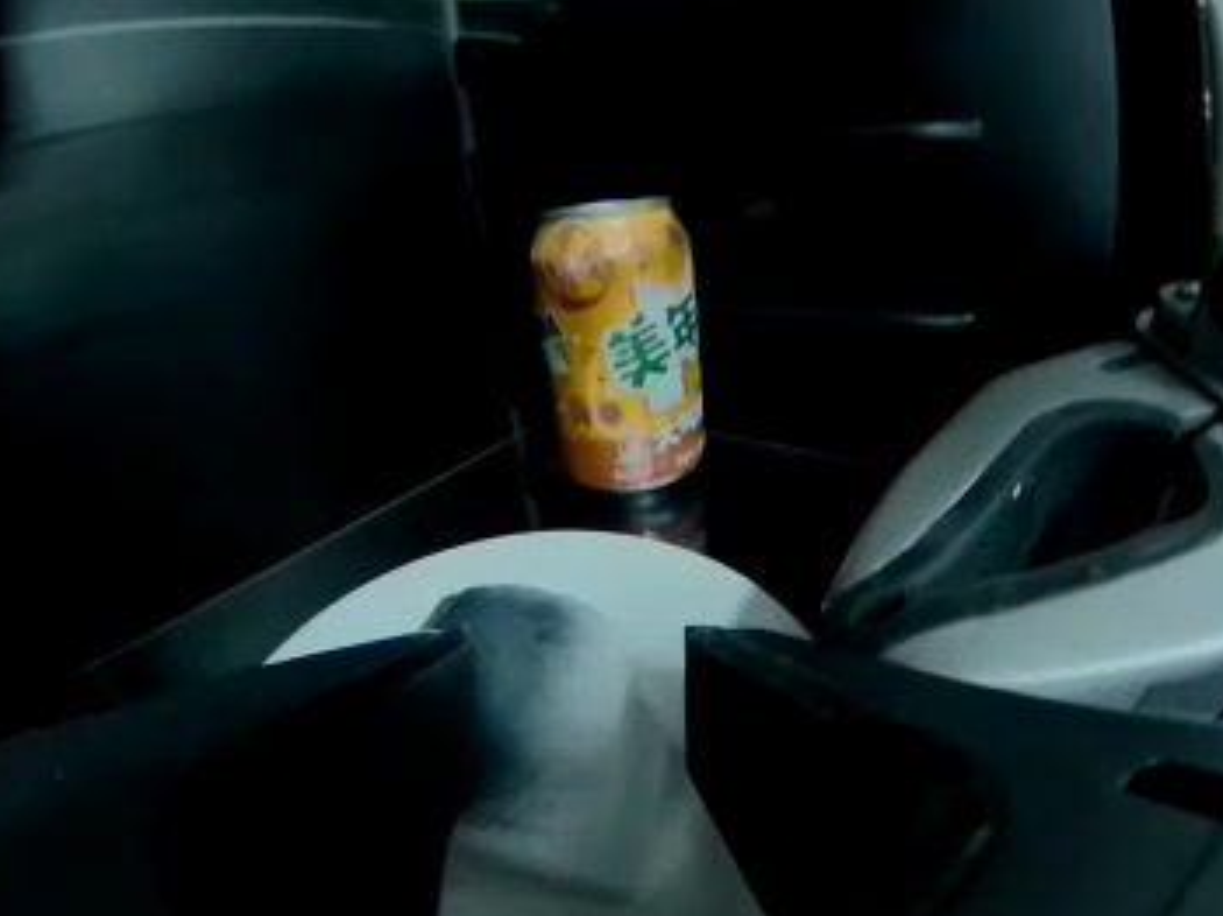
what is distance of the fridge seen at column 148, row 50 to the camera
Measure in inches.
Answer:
Roughly 6.3 inches.
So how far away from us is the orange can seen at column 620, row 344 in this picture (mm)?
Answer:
Roughly 191 millimeters.
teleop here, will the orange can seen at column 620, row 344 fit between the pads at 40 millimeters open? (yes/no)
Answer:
No.
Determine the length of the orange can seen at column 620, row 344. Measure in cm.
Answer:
Roughly 11.4 centimeters.
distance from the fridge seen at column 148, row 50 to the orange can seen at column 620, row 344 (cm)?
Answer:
Roughly 23.4 centimeters.
